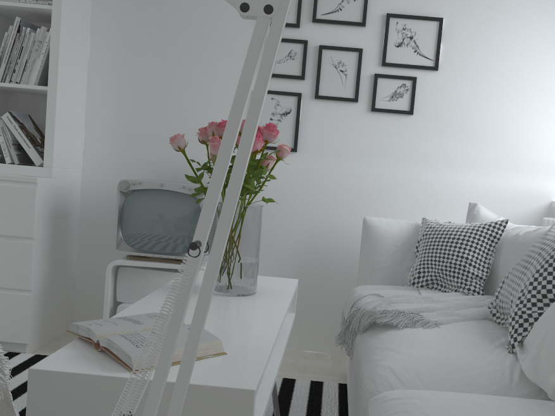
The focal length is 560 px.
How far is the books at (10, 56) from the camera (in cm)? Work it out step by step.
Opposite edges: (19, 33), (1, 82)
True size ≈ 25.7 cm
Size in the image = √((19 - 1)² + (82 - 33)²) = 52 px
Distance from the camera = focal length × true size / size in the image = 560 × 25.7 / 52 = 276.8 cm
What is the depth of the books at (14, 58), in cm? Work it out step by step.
Opposite edges: (23, 27), (6, 82)
True size ≈ 28.5 cm
Size in the image = √((23 - 6)² + (82 - 27)²) = 58 px
Distance from the camera = focal length × true size / size in the image = 560 × 28.5 / 58 = 275.2 cm
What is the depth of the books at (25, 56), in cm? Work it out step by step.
Opposite edges: (33, 31), (15, 83)
True size ≈ 27.0 cm
Size in the image = √((33 - 15)² + (83 - 31)²) = 55 px
Distance from the camera = focal length × true size / size in the image = 560 × 27.0 / 55 = 274.9 cm
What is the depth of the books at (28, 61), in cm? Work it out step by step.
Opposite edges: (38, 28), (21, 83)
True size ≈ 28.7 cm
Size in the image = √((38 - 21)² + (83 - 28)²) = 58 px
Distance from the camera = focal length × true size / size in the image = 560 × 28.7 / 58 = 277.1 cm
